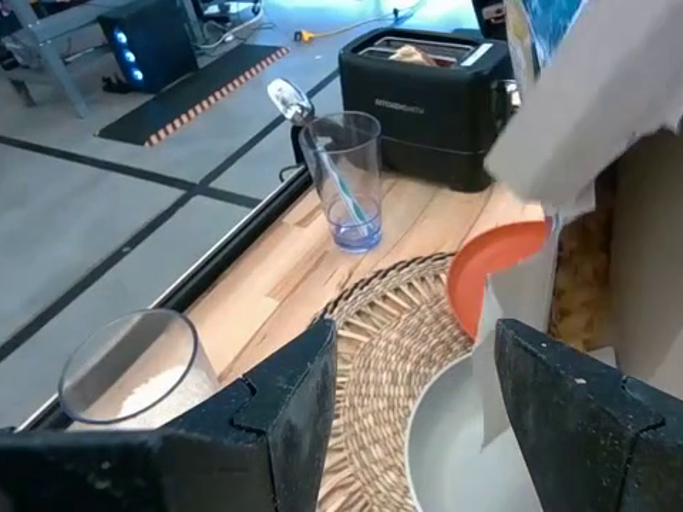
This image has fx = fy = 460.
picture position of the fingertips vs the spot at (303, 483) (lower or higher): higher
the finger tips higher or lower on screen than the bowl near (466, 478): higher
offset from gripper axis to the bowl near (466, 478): 5.6 cm right, then 20.9 cm down
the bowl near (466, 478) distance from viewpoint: 33.6 cm
